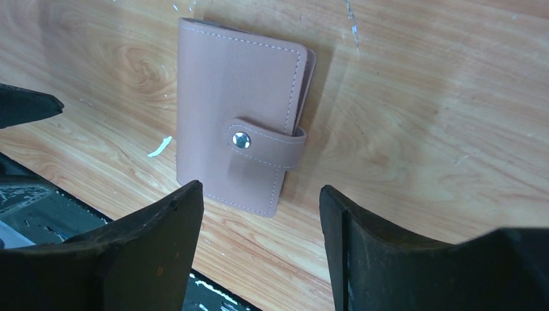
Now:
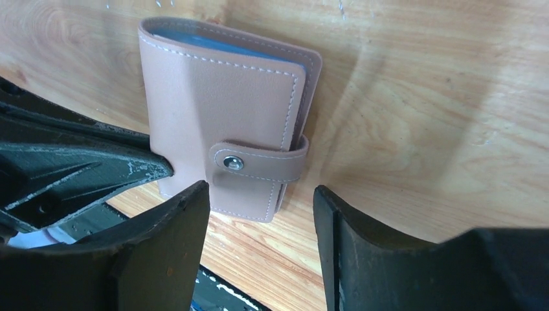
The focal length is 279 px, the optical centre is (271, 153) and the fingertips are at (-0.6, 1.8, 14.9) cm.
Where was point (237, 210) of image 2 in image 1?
[239, 201]
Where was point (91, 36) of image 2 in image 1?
[87, 25]
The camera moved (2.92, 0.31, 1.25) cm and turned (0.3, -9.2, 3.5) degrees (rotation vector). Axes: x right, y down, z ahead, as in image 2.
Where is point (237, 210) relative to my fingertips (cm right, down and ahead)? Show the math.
Match in image 1: (239, 201)
Lens distortion: small
Corrected for the turn = (239, 201) rotated by (-0.3, 9.2, -3.5) degrees = (287, 203)
Shift in x = 287 - 237 = 50 px
Pixels from centre = 287 - 271 = 16 px
Depth = (focal length · move right - pixels from centre · move ahead) / shift = (279 · 2.92 - 16 · 1.25) / 50 = (814.68 - 20) / 50 = 794.68 / 50 = 15.9 cm
Right of the camera = (x - centre x) · depth / focal length = (237 - 271) · 15.9 / 279 = -1.9 cm
Down from the camera = (y - centre y) · depth / focal length = (210 - 153) · 15.9 / 279 = 3.2 cm
Offset = (right, down, depth) - fingertips = (-1.9, 3.2, 15.9) - (-0.6, 1.8, 14.9) = (-1.3, 1.4, 1.0) cm
Between the fingers? maybe
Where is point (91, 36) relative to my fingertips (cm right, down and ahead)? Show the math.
Match in image 1: (87, 25)
Lens distortion: small
Corrected for the turn = (87, 25) rotated by (-0.3, 9.2, -3.5) degrees = (139, 47)
Shift in x = 139 - 91 = 48 px
Pixels from centre = 139 - 271 = -132 px
Depth = (focal length · move right - pixels from centre · move ahead) / shift = (279 · 2.92 - (-132) · 1.25) / 48 = (814.68 - (-165)) / 48 = 979.68 / 48 = 20.4 cm
Right of the camera ≈ -13.4 cm
Down from the camera ≈ -8.7 cm
Offset = (right, down, depth) - fingertips = (-13.4, -8.7, 20.4) - (-0.6, 1.8, 14.9) = (-12.8, -10.5, 5.5) cm
Between the fingers? no
